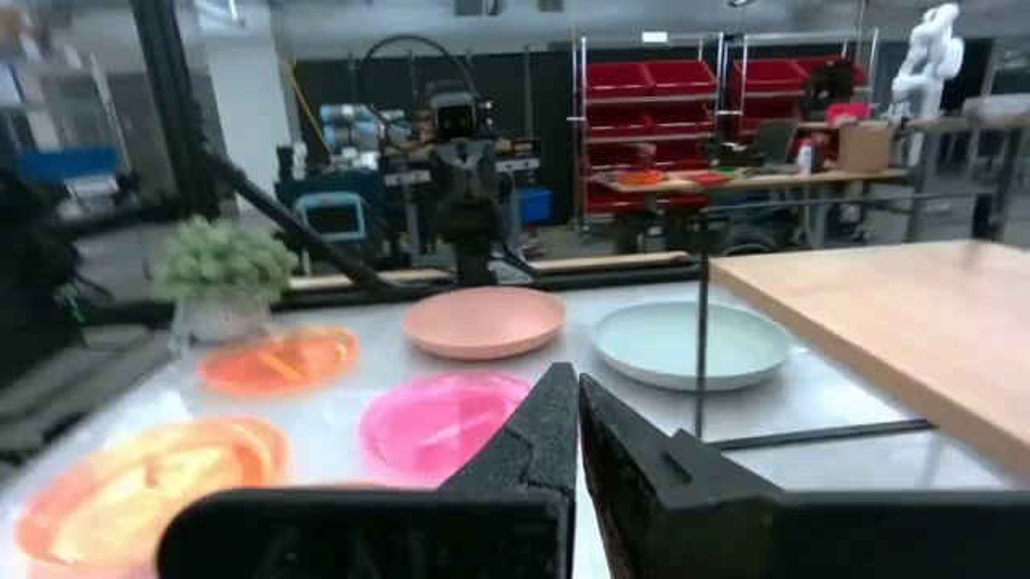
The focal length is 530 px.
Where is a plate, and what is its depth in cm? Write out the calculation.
Pixel: (480, 322)
Opposite edges: (404, 323), (564, 323)
Span in the image = 564 - 404 = 160 px
Physical span ≈ 19.0 cm
Distance from the camera = focal length · physical span / span in the image = 530 · 19.0 / 160 = 62.9 cm
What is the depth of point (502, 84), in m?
4.26
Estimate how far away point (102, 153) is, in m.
3.58
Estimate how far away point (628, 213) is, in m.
3.30
